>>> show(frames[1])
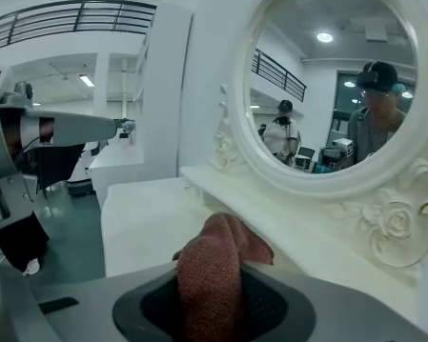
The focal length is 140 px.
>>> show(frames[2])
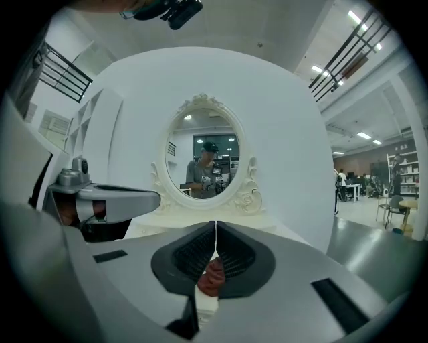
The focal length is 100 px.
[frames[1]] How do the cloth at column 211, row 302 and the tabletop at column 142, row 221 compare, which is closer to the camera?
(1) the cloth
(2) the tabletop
1
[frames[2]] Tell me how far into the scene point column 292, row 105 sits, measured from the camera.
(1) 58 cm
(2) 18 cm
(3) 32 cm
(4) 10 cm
1
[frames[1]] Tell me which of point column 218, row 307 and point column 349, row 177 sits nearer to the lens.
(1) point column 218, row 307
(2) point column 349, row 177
1
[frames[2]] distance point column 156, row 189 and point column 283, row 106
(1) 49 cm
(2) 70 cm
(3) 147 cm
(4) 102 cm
4
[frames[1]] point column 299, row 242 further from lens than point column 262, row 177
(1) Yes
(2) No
2
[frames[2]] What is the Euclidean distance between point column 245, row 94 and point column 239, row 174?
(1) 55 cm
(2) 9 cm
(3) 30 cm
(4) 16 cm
1
